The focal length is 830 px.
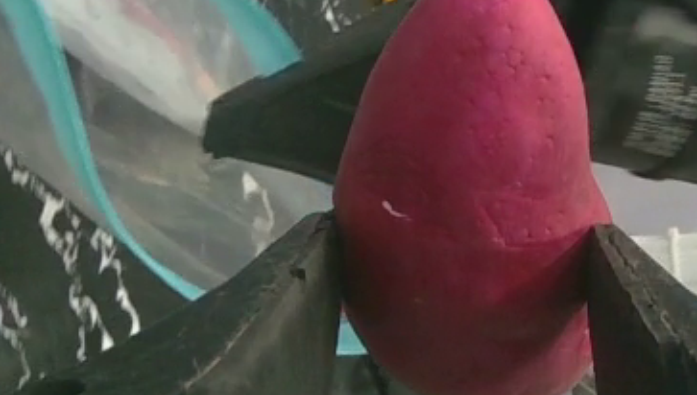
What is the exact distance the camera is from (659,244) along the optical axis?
1.882ft

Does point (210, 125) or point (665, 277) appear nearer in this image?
point (665, 277)

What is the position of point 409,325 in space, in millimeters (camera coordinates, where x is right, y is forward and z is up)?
(10, 133, -20)

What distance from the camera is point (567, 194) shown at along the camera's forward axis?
0.12 metres

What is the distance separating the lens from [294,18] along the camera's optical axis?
0.58 m

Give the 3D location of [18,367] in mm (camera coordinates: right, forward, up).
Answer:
(-140, 390, -72)

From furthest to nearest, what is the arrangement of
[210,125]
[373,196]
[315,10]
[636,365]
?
[315,10] → [210,125] → [373,196] → [636,365]

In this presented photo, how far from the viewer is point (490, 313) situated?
0.422ft

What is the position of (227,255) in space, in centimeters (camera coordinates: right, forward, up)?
(-4.0, 29.4, -1.9)

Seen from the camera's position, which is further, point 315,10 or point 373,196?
point 315,10

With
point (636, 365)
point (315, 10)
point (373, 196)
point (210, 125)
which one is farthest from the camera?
point (315, 10)

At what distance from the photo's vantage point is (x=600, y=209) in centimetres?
13.1

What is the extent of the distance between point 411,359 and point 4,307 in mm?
294

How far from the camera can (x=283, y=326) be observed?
0.329ft

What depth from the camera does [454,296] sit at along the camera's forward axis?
12.8 cm

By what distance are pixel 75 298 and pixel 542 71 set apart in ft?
1.13

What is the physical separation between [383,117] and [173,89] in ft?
0.43

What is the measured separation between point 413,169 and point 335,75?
0.12m

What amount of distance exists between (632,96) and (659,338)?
0.15 metres

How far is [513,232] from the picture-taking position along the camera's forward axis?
123mm

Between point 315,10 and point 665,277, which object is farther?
point 315,10

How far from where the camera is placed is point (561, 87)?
11.7 cm
